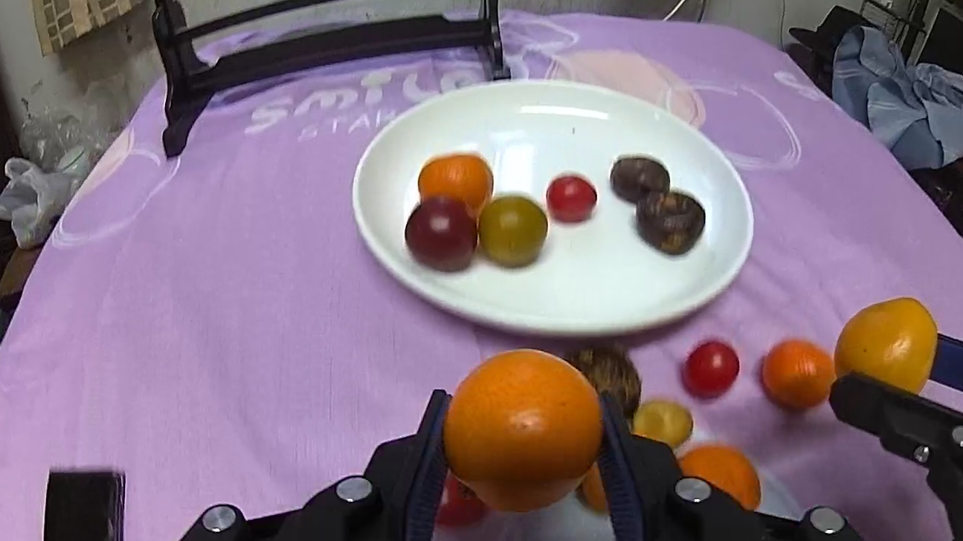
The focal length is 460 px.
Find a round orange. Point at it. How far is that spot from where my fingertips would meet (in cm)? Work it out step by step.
Where the fingertips would meet: at (520, 410), depth ≈ 13.1 cm
Round orange: at (523, 429), depth ≈ 9.1 cm
Ahead = object depth - fingertip depth = 9.1 - 13.1 = -4.0 cm
Right of the fingertips ≈ 0.1 cm
Down from the fingertips ≈ -0.7 cm
Straight-line distance = sqrt(ahead^2 + right^2 + down^2) = sqrt((-4.0)^2 + 0.1^2 + (-0.7)^2) = 4.1 cm
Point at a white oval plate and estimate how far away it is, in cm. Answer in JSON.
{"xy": [722, 279], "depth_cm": 22.1}
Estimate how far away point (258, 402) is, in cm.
19.9
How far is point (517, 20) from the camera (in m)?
0.509
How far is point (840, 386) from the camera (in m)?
0.116
